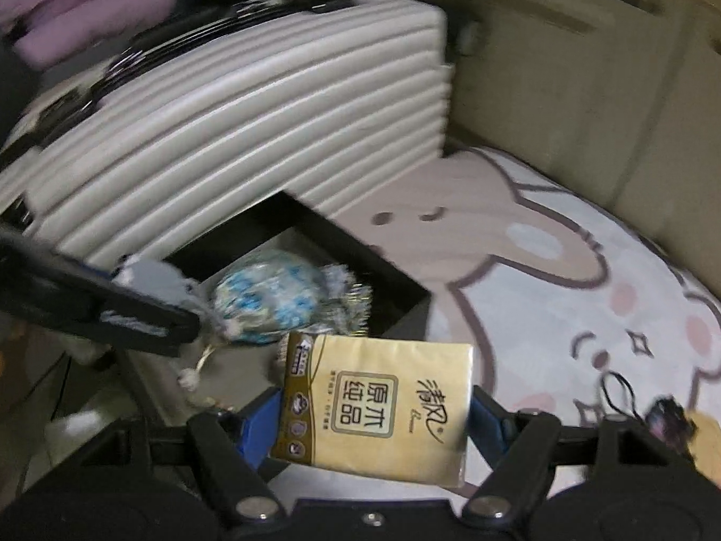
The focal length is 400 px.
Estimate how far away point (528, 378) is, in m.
0.300
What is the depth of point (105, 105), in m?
0.224
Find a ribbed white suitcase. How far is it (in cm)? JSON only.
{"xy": [319, 103], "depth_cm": 30.7}
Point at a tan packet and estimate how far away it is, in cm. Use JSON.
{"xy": [366, 406], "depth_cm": 13.0}
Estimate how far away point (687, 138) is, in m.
0.288
